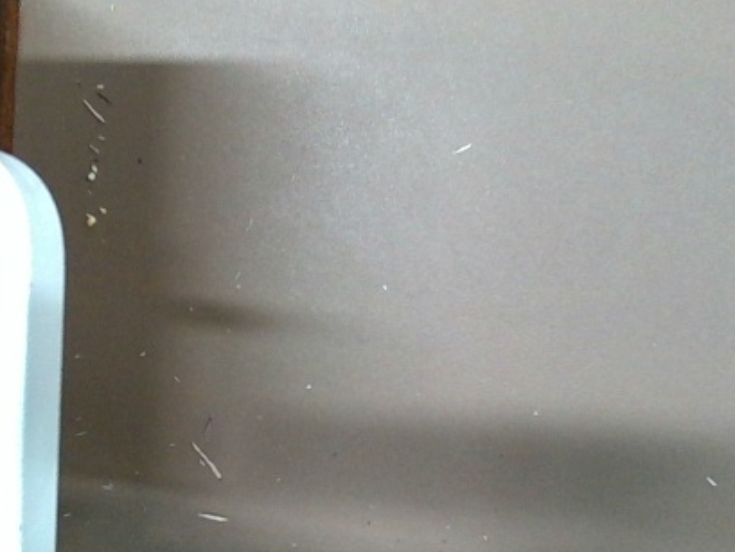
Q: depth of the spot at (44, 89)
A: 265 millimetres
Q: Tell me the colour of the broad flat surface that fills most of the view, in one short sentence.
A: The surface is greyish brown.
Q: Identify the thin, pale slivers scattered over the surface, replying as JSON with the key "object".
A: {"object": "small bits of debris, possibly shavings or splinters"}
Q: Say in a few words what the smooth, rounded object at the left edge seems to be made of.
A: Probably plastic
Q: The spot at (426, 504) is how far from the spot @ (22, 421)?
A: 181 millimetres
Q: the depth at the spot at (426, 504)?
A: 256 millimetres
